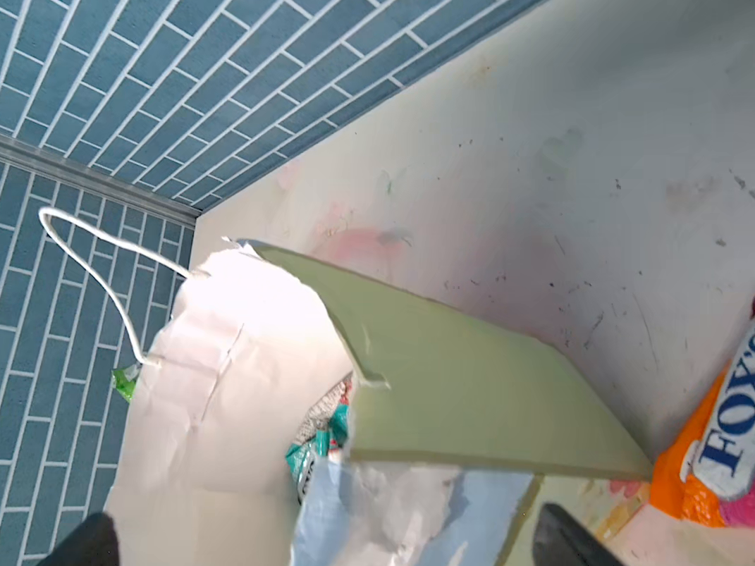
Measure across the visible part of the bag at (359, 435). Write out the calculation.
Physical size ~ 31.5 cm
Endpoints: (124, 435), (629, 435)
Size in the image = 629 - 124 = 505 px
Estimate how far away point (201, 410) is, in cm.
32.4
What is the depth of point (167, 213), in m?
0.990
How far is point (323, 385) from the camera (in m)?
0.368
